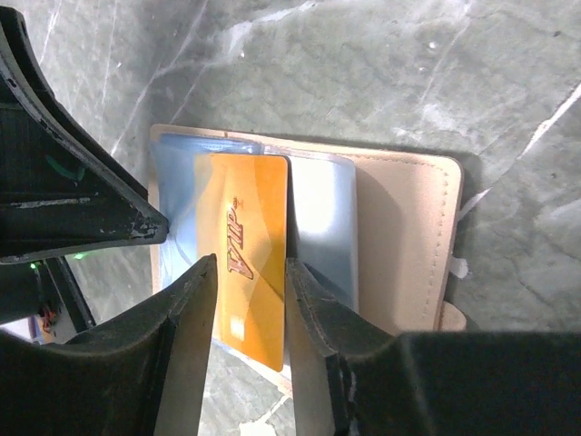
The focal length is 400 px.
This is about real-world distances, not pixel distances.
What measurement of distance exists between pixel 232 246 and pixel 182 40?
0.104 m

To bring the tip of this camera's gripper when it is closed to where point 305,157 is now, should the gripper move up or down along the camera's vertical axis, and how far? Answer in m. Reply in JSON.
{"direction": "up", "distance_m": 0.039}

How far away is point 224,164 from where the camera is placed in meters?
0.161

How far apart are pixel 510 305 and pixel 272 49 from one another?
0.383ft

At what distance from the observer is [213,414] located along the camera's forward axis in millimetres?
214

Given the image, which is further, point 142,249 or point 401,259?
point 142,249

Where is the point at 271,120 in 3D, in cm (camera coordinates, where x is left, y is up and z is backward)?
(0.8, 3.9, -15.5)

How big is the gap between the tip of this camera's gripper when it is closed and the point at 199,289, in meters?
0.041

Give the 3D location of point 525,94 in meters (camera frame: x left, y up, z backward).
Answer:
(-0.057, 0.030, -0.099)

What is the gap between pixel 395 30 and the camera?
0.387ft

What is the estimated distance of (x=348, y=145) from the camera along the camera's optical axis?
134 mm

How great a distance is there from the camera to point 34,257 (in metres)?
0.157

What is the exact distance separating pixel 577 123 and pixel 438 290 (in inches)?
2.17

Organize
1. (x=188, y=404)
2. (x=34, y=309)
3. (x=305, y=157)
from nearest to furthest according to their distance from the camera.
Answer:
(x=188, y=404) < (x=305, y=157) < (x=34, y=309)

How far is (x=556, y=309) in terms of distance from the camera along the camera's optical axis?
10.1 centimetres

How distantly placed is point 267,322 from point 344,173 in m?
0.069

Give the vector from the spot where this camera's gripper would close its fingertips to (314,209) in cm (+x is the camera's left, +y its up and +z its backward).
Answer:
(-2.4, 2.1, 1.0)

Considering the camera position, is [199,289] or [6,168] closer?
[199,289]

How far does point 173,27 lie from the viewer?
0.189 metres

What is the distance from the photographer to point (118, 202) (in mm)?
174

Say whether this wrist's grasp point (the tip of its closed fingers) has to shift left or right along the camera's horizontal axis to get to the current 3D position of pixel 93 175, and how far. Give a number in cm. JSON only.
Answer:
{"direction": "left", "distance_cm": 7.0}

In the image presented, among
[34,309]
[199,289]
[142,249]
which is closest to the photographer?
[199,289]

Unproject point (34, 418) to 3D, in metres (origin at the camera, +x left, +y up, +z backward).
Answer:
(0.024, -0.018, -0.034)

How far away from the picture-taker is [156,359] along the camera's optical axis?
0.199 ft

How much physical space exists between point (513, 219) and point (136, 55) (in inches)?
8.04

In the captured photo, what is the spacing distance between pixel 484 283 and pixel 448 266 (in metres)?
0.010

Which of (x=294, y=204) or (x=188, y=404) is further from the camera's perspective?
(x=294, y=204)
